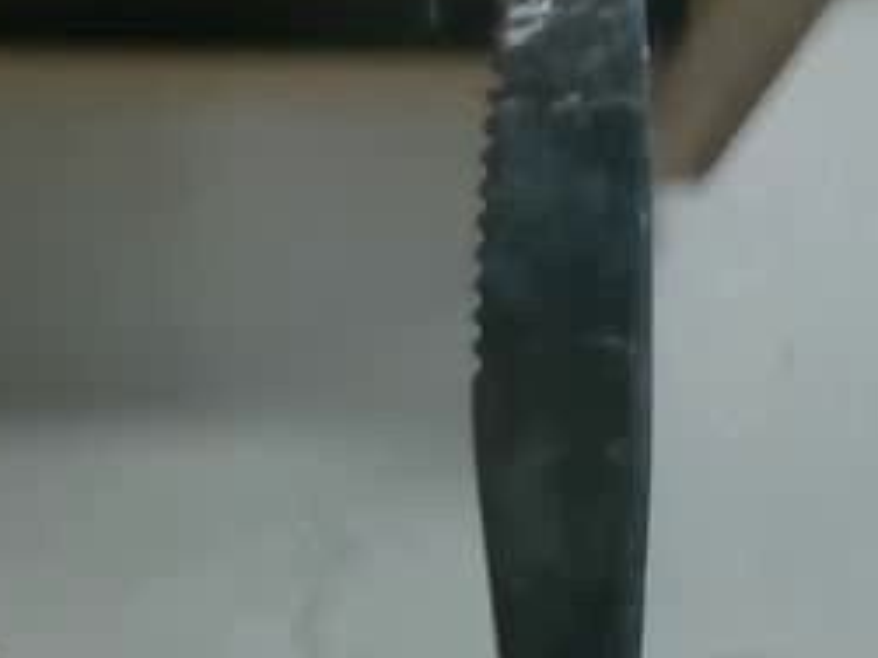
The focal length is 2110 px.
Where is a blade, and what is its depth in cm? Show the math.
Location: (564, 267)
Edges: (473, 397), (648, 397)
Apparent size = 648 - 473 = 175 px
True size ≈ 1.4 cm
Depth = focal length · true size / apparent size = 2110 · 1.4 / 175 = 16.9 cm
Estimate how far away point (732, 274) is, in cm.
36.1
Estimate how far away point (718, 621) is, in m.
0.35
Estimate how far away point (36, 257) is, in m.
0.36
